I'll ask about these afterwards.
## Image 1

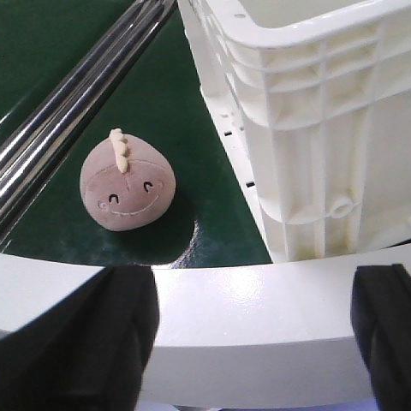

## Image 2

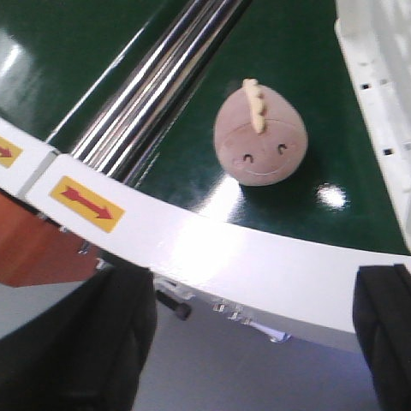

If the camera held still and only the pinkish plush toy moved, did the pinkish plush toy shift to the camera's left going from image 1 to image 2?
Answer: no
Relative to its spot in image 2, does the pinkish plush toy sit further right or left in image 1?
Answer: left
